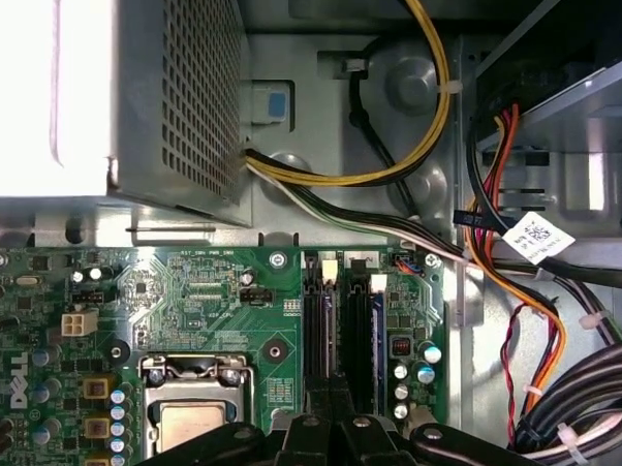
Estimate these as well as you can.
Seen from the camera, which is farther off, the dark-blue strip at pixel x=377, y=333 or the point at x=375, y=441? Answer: The dark-blue strip at pixel x=377, y=333, it's more distant.
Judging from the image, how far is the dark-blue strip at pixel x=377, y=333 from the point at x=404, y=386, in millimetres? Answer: 32 mm or so.
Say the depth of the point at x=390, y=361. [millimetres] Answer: Looks like 185 mm.
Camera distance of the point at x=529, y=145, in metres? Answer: Maybe 0.191 m.
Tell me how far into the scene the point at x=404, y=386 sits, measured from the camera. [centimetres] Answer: 18.2 cm, roughly.
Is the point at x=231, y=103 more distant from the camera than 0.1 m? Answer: Yes
